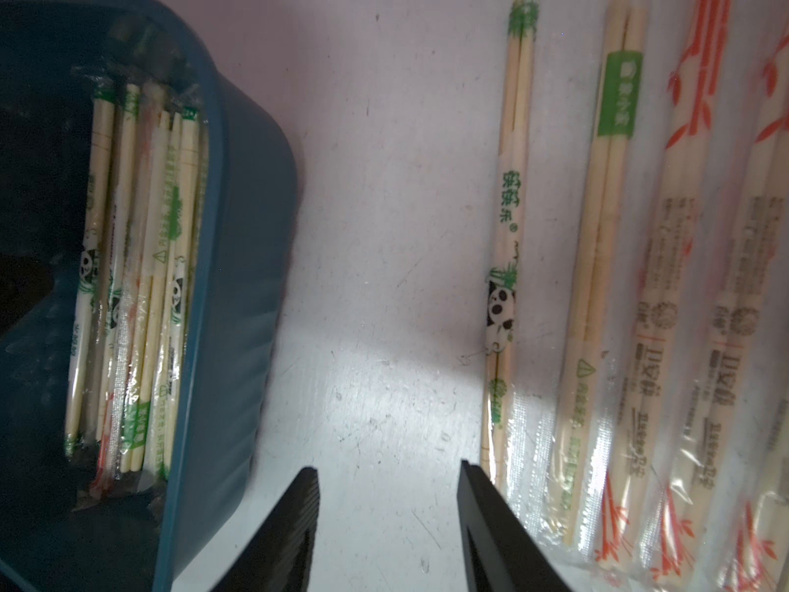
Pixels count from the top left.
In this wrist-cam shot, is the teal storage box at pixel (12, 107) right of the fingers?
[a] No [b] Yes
a
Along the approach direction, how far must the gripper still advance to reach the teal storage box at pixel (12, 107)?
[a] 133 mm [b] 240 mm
a
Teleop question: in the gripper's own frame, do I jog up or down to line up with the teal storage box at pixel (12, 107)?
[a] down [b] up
b
